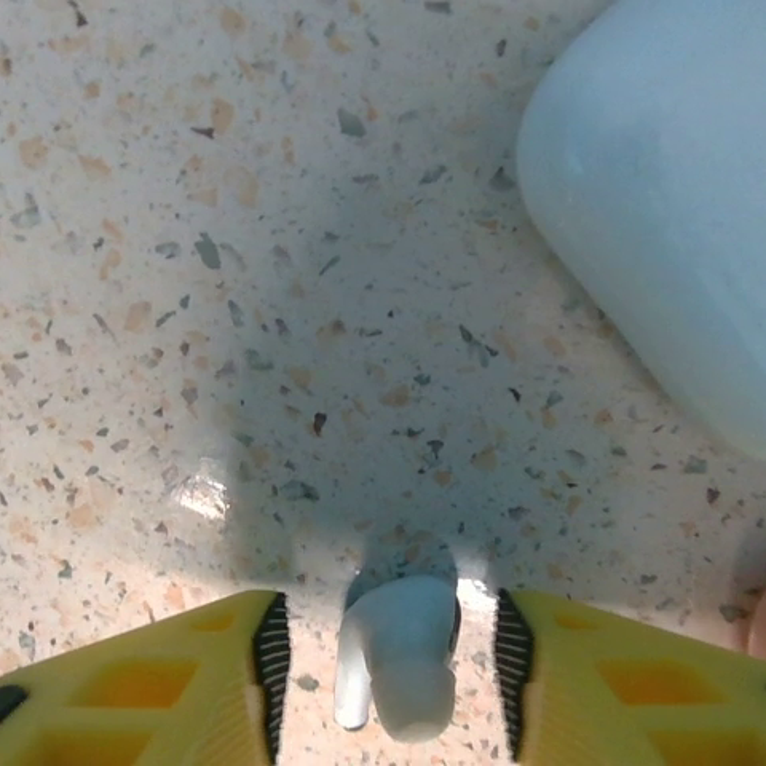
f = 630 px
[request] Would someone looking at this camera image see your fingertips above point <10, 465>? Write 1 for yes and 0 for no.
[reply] 0
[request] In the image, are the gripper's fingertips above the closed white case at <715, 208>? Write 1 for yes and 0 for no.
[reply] 0
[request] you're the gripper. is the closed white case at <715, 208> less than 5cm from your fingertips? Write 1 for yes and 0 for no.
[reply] 0
